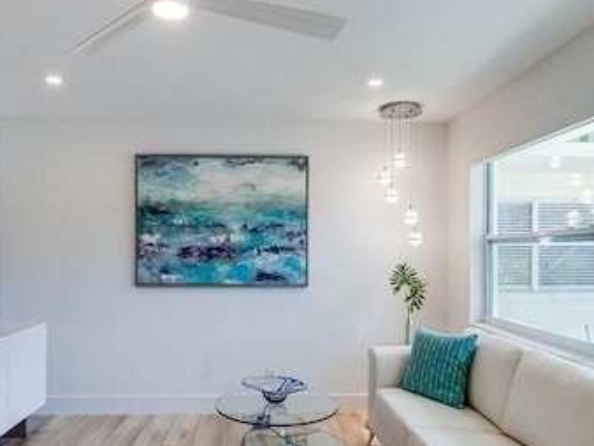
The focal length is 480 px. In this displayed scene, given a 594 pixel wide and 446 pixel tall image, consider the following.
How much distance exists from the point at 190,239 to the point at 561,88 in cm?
281

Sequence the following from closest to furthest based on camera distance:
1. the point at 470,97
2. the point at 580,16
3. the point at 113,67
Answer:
the point at 580,16 < the point at 113,67 < the point at 470,97

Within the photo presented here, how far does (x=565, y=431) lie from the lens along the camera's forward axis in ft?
6.89

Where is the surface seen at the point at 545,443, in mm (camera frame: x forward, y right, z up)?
(2182, 1112, -999)

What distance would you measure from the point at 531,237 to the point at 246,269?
2.15m

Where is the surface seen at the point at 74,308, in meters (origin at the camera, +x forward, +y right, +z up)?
(3.95, -1.89, -0.73)

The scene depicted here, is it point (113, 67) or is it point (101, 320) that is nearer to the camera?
point (113, 67)

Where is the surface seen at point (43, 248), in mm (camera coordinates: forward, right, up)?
(3966, -2157, -223)

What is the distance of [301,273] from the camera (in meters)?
4.12

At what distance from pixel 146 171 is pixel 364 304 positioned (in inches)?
85.8

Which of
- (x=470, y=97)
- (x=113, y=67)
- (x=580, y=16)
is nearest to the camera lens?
(x=580, y=16)

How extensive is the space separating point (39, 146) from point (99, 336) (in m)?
1.68

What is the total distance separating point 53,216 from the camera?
13.1 ft

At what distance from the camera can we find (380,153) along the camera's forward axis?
169 inches

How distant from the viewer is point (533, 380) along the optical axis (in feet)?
7.93

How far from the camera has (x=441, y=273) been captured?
4289mm

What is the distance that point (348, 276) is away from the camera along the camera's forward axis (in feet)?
13.7

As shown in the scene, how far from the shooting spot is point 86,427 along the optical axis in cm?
360

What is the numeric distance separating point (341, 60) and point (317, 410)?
2046 mm

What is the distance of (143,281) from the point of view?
399 cm

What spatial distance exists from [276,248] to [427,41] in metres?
2.04

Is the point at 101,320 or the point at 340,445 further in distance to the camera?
the point at 101,320

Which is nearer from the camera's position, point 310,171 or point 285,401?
point 285,401
